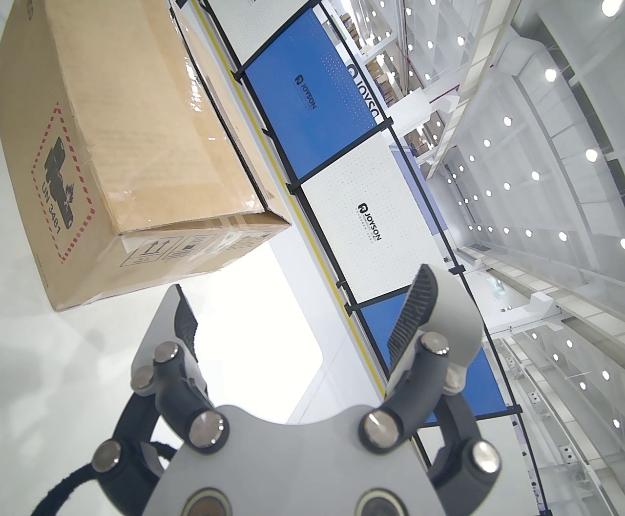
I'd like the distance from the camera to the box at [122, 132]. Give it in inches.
About 6.4 inches from the camera.

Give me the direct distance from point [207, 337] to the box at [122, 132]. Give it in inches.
It comes to 10.7 inches.

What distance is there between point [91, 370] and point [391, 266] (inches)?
Roughly 92.8 inches.

